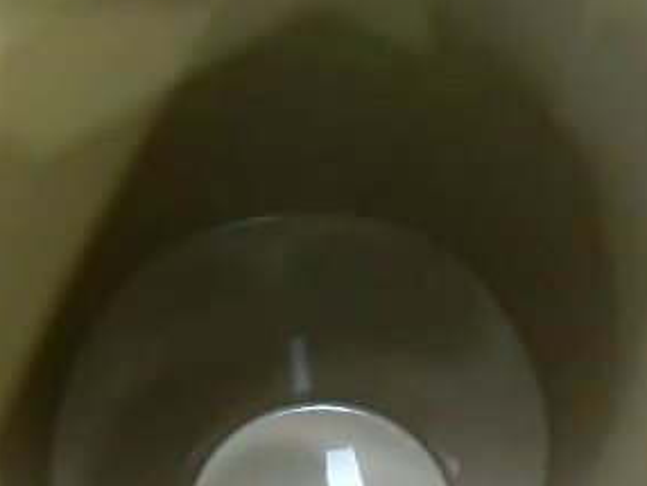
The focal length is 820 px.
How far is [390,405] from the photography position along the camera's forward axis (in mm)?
164

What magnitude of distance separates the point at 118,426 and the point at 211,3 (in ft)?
0.28

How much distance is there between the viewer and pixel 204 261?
171 mm

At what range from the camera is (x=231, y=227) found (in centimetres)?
17.2

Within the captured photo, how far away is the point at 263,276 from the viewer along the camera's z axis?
17.2cm

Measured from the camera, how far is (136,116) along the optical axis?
0.15m

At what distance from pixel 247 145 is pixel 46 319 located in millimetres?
52

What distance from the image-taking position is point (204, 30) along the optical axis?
0.14 metres

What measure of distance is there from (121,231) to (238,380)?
1.54 inches

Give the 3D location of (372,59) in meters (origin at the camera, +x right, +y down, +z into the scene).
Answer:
(0.009, -0.033, 0.144)

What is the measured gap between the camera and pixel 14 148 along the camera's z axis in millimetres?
135

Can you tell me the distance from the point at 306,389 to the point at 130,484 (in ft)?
0.13

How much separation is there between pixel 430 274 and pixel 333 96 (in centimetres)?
4.3

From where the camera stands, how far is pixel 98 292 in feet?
0.53

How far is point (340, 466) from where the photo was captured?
0.16m

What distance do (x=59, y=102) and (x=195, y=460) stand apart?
0.249 ft

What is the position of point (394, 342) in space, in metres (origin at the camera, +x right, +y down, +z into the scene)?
(0.015, 0.020, 0.167)

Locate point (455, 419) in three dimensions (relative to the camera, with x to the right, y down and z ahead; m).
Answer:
(0.027, 0.035, 0.161)
